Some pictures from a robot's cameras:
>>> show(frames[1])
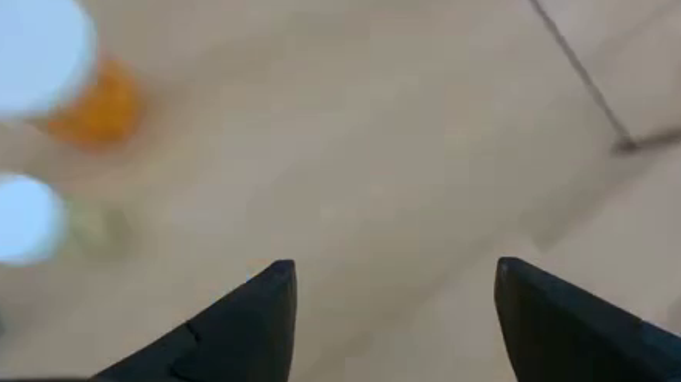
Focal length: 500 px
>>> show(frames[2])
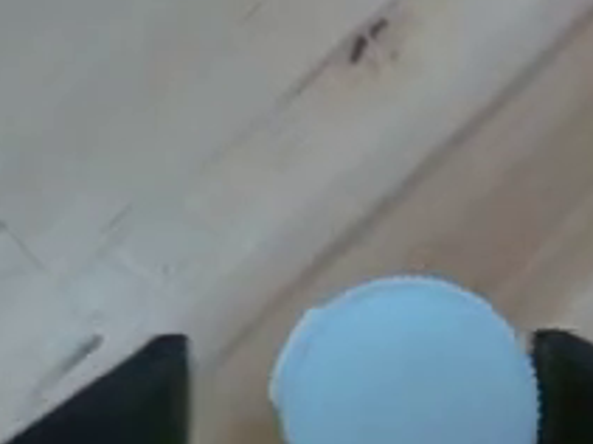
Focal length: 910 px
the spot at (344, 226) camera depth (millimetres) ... 158
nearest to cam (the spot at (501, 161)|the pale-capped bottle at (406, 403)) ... pale-capped bottle at (406, 403)
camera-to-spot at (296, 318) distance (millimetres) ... 154
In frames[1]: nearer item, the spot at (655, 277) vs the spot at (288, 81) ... spot at (288, 81)
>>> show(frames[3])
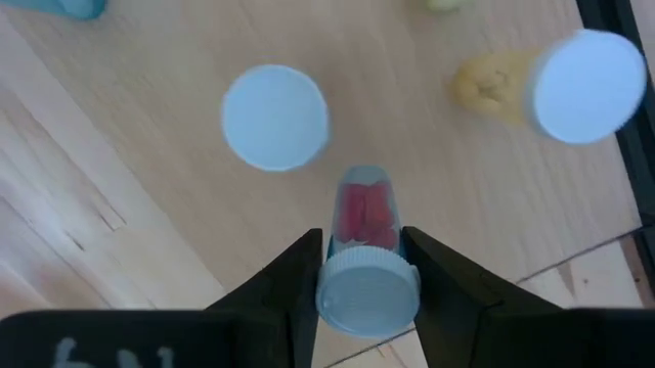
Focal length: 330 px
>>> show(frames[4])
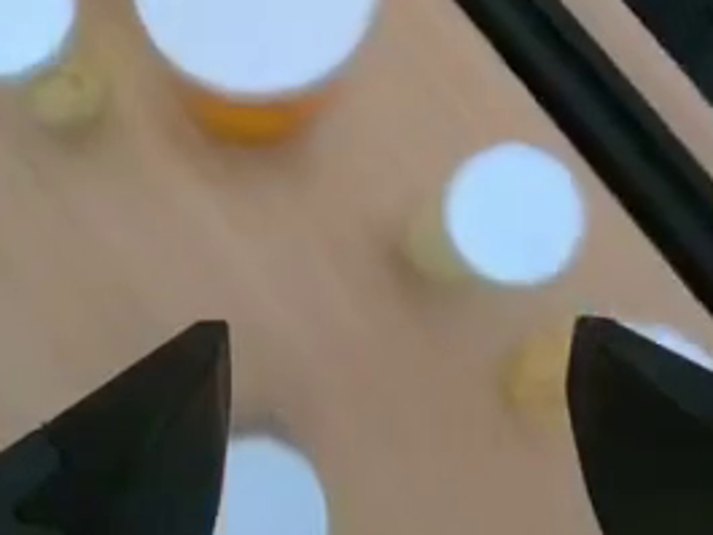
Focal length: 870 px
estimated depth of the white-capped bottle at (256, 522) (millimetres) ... 153
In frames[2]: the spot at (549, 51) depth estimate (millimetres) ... 167
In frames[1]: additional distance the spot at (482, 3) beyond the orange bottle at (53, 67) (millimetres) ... 92
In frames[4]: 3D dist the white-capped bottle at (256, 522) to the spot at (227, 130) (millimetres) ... 93
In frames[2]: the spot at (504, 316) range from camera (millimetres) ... 156
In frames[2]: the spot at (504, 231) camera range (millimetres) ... 159
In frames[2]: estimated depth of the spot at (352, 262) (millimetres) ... 157
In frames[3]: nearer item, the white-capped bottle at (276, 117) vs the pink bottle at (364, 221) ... white-capped bottle
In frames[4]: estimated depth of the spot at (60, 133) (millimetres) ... 213
